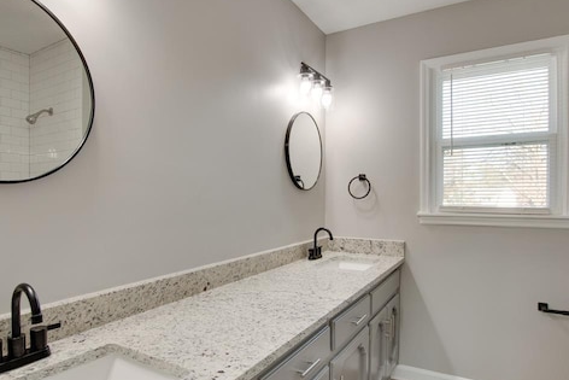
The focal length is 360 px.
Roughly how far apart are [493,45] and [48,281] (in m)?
2.77

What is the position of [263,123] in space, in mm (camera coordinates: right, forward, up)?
(-131, 2138, 389)

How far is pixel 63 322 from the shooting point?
105 cm

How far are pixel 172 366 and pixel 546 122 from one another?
2509 mm

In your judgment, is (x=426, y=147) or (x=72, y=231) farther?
(x=426, y=147)

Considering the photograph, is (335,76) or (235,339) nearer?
(235,339)

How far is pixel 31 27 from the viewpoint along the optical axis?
1014mm

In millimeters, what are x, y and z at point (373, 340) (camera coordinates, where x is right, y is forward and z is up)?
(487, 2013, -841)

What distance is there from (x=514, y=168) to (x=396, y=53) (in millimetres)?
1115

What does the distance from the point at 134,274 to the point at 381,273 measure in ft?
4.43

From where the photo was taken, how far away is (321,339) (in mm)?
1368

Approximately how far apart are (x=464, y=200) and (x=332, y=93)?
1.23 meters

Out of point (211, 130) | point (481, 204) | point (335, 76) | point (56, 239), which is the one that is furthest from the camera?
point (335, 76)

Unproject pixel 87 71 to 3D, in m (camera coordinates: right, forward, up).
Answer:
(-0.65, 1.15, 0.39)

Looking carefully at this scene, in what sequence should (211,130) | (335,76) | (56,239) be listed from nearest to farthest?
(56,239) → (211,130) → (335,76)

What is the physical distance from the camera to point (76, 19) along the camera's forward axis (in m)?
1.14

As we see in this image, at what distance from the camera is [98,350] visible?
3.23ft

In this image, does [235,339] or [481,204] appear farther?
[481,204]

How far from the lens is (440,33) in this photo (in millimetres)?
2587

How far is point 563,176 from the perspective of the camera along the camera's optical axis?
2261 millimetres

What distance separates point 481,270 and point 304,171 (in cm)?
133

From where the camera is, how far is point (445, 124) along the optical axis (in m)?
2.59

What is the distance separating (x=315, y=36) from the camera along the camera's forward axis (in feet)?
9.14
